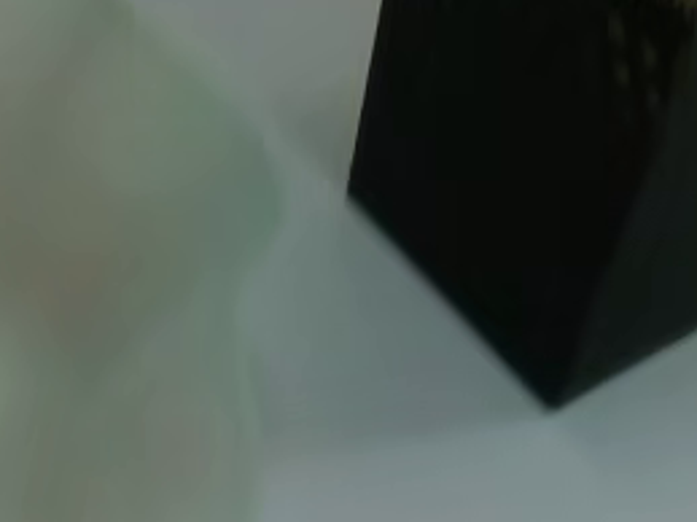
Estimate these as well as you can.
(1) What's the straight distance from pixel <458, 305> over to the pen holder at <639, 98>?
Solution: around 86 millimeters
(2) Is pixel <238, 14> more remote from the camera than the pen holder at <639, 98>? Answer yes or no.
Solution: yes
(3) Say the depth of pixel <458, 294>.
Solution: around 342 millimeters
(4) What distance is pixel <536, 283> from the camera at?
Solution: around 317 millimeters
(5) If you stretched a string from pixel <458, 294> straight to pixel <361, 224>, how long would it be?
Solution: around 31 millimeters
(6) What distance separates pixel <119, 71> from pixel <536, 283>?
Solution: around 90 millimeters
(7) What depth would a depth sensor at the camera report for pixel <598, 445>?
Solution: around 331 millimeters
